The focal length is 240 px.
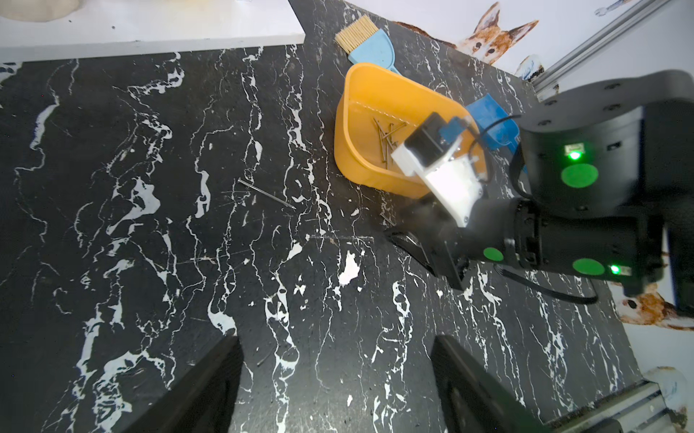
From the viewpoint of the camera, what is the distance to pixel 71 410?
18.4 centimetres

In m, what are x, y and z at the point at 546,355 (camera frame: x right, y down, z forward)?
(0.345, 0.224, 0.402)

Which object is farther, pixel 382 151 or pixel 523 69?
pixel 523 69

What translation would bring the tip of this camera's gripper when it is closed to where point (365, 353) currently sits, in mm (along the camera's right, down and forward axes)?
(32, 106, 190)

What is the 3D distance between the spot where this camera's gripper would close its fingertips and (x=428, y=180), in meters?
0.17

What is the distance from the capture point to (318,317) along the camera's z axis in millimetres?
276

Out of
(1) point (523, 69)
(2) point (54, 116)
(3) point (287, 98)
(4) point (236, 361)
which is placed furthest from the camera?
(1) point (523, 69)

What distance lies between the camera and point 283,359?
0.821 feet

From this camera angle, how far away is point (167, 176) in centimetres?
25.7

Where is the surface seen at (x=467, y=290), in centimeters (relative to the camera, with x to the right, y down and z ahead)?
(20.1, 11.5, 37.7)

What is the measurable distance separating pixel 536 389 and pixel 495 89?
60.5 cm

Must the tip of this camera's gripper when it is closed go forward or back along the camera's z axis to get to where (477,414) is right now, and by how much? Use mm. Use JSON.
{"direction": "back", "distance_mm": 28}

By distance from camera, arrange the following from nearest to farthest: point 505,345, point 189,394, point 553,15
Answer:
point 189,394 → point 505,345 → point 553,15

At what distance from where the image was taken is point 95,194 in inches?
8.99

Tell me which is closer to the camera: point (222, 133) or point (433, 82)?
point (222, 133)

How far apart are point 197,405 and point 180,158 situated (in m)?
0.26

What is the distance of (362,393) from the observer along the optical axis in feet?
0.89

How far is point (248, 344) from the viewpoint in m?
0.24

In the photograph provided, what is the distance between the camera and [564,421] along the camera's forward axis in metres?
0.38

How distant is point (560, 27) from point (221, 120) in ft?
2.67

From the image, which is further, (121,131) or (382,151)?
(382,151)

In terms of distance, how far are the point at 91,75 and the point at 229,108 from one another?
0.442ft

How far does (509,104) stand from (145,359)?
0.82 metres

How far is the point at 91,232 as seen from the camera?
21.9cm

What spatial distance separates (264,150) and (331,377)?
0.857 ft

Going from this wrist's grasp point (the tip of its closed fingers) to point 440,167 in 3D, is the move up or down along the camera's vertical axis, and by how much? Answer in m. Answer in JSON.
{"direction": "up", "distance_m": 0.088}

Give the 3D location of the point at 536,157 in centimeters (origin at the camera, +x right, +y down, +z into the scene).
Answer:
(13.6, -3.5, 16.6)
